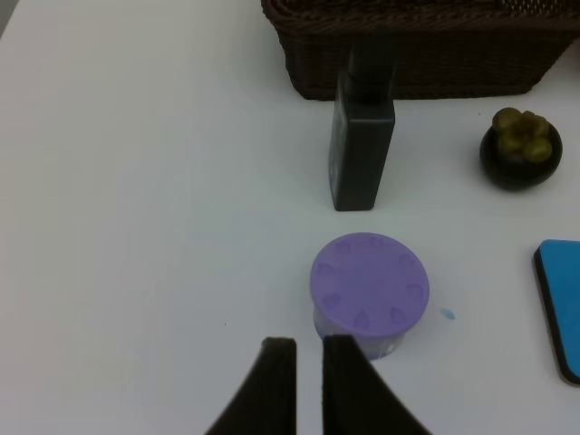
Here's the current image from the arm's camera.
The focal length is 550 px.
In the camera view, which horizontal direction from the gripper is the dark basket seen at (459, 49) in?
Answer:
Right
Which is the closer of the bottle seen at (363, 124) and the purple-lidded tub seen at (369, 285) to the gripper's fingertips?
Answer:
The purple-lidded tub
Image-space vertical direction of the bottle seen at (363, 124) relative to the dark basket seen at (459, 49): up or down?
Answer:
Down
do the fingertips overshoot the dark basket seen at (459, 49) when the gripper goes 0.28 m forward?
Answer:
No
